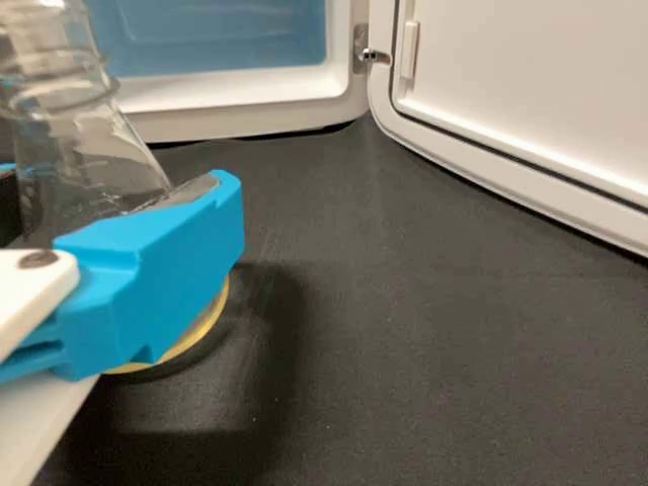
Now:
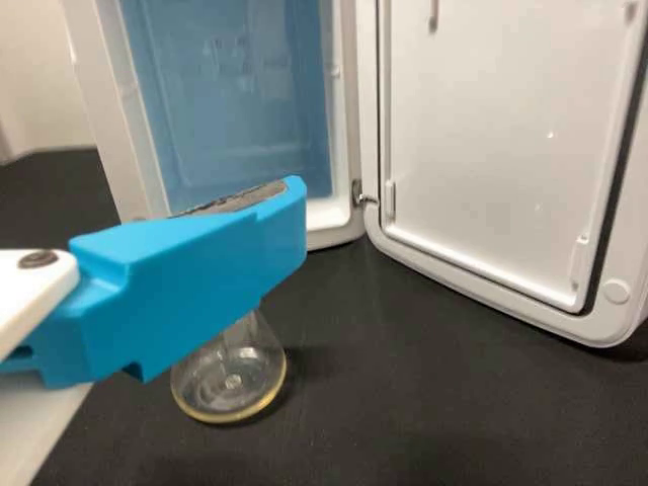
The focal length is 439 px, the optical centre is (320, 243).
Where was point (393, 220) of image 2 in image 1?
[410, 85]
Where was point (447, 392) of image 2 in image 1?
[479, 345]
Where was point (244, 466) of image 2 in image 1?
[137, 452]
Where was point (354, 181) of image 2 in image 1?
[358, 28]
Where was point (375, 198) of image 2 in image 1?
[386, 53]
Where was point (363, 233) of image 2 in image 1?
[366, 109]
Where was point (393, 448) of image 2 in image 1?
[388, 436]
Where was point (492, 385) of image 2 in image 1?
[554, 337]
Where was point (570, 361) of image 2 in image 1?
out of view
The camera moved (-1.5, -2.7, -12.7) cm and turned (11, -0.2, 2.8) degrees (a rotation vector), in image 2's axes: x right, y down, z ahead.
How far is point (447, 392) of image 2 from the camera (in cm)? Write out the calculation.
In image 1: (479, 345)
Lens distortion: small
With the camera's turn undone = (479, 345) rotated by (-11, 0.2, -2.8) degrees = (498, 431)
Parallax in x = 498 - 447 = 51 px
Pixels from centre = 498 - 320 = 178 px
Depth = (focal length * move right - pixels from centre * move ahead) / parallax = (439 * (-1.5) - 178 * (-12.7)) / 51 = (-658.5 - (-2260.6)) / 51 = 1602.1 / 51 = 31.4 cm
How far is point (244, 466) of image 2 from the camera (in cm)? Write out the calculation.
In image 1: (137, 452)
Lens distortion: small
With the camera's turn undone = (137, 452) rotated by (-11, 0.2, -2.8) degrees = (130, 577)
Parallax in x = 130 - 244 = -114 px
Pixels from centre = 130 - 320 = -190 px
Depth = (focal length * move right - pixels from centre * move ahead) / parallax = (439 * (-1.5) - (-190) * (-12.7)) / (-114) = (-658.5 - 2413) / (-114) = -3071.5 / (-114) = 26.9 cm
